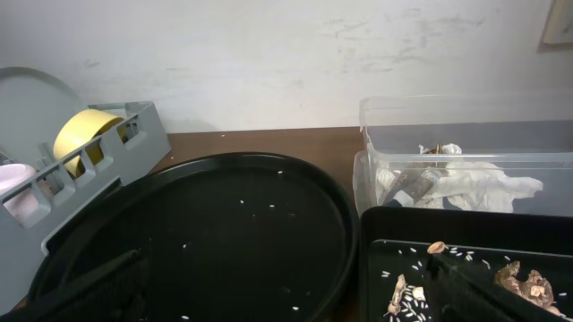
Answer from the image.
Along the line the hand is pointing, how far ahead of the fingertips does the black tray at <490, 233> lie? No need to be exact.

16 cm.

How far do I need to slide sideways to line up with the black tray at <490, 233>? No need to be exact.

Right: 21 cm.

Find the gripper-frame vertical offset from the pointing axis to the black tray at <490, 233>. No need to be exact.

Down: 12 cm.

